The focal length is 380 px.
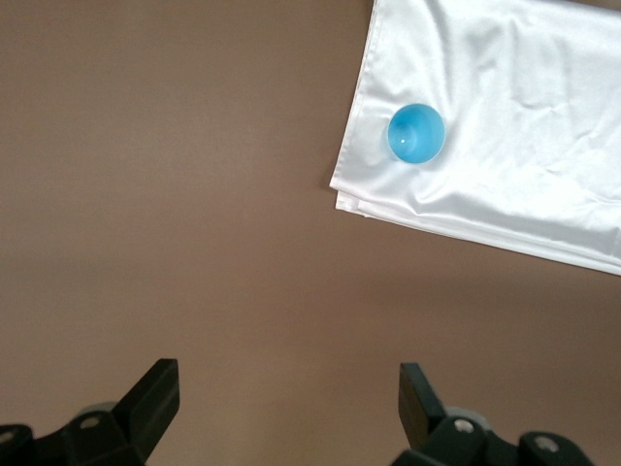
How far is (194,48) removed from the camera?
552 mm

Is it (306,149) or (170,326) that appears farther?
(170,326)

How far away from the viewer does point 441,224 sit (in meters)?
0.56

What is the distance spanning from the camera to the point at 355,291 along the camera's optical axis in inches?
23.40

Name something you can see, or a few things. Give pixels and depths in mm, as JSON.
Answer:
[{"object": "blue cup", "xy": [417, 135], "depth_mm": 493}]

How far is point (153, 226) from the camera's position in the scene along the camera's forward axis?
23.35 inches

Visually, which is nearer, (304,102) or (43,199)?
(304,102)

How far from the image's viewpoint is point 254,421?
2.086 ft

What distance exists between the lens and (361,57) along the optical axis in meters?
0.54

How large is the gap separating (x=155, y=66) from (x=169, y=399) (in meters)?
0.55

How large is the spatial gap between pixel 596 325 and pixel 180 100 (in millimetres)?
730

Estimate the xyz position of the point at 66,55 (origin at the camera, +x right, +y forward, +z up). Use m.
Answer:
(-0.372, 0.561, 0.273)

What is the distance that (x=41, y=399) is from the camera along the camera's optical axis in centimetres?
64.7

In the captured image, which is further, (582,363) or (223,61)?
(582,363)

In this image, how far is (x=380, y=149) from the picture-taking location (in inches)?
21.88

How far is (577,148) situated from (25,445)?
2.200ft

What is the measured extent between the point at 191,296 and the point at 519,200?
529 mm

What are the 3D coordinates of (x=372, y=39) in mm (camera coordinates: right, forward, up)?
(84, 536, 284)
